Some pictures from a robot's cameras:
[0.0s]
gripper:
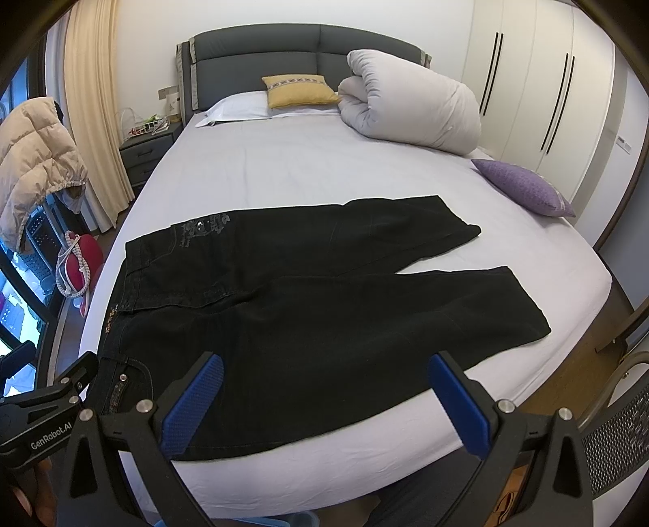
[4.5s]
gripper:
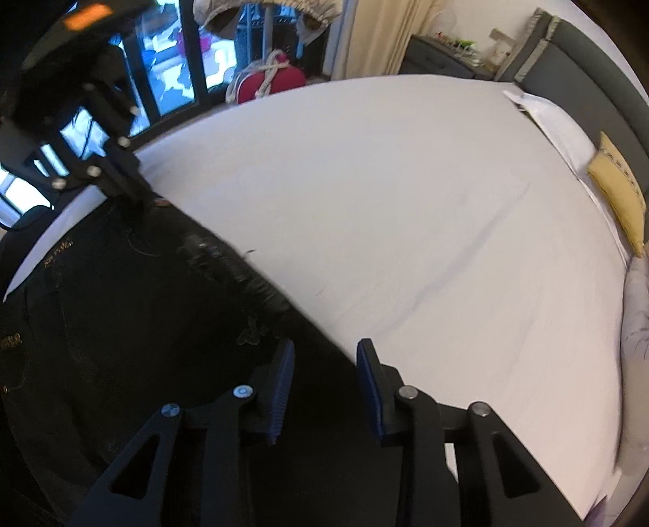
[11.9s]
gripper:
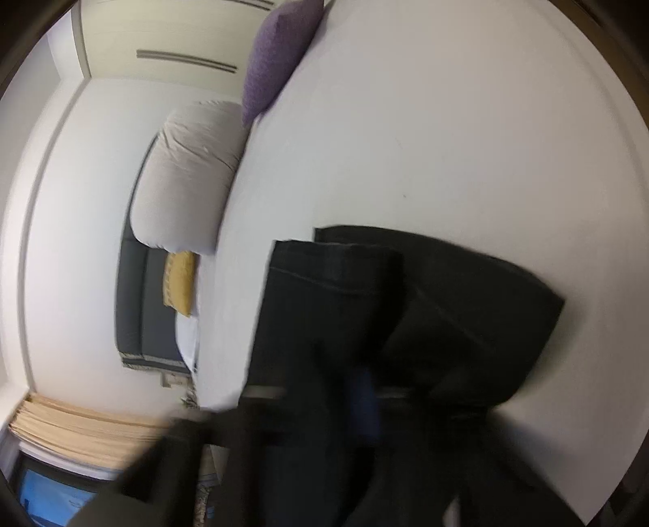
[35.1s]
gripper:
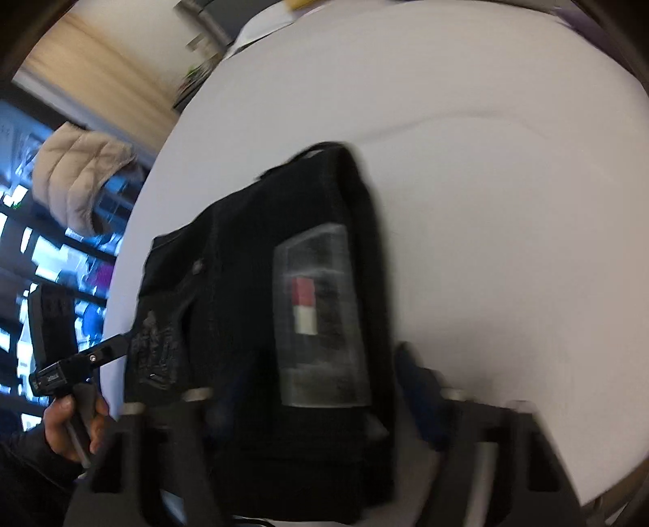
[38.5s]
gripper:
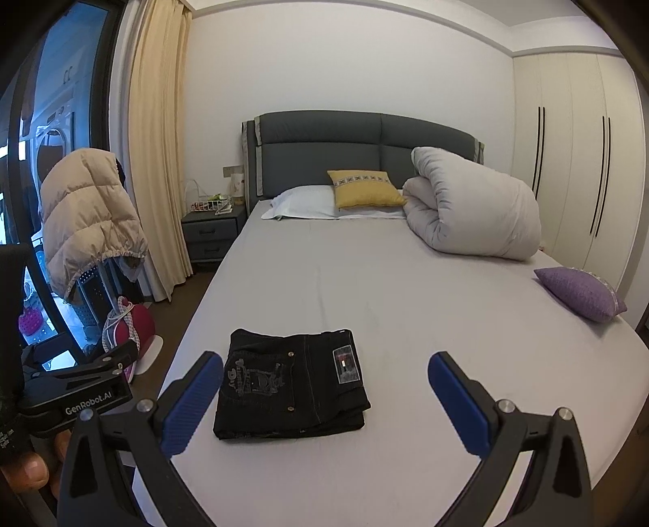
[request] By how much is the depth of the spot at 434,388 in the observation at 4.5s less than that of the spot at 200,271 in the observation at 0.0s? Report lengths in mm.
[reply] 169 millimeters
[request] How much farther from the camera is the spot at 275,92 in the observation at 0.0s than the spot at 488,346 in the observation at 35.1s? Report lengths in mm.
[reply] 1025 millimeters
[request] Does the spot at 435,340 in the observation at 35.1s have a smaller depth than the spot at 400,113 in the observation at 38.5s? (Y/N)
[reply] Y
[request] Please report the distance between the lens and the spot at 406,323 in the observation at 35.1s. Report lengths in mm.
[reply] ~120 millimeters
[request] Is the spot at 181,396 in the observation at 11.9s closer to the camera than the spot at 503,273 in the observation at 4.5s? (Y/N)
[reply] N
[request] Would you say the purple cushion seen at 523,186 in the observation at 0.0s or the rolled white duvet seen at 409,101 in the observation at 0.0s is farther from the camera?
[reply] the rolled white duvet
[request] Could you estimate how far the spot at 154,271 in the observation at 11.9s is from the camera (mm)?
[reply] ~1540 millimeters
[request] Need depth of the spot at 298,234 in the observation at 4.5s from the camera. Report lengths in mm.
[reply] ~209 millimeters
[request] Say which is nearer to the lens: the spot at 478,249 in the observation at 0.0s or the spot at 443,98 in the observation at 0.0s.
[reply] the spot at 478,249 in the observation at 0.0s
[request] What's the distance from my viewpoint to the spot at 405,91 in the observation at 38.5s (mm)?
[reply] ~1548 millimeters
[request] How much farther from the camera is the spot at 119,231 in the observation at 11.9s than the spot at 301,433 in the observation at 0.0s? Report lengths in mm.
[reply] 1250 millimeters
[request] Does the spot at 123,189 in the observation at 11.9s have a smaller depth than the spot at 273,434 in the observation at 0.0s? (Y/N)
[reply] N
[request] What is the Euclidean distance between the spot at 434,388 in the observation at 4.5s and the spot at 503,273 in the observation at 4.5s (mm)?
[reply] ~155 millimeters
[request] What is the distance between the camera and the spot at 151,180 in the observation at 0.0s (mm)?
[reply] ~603 millimeters
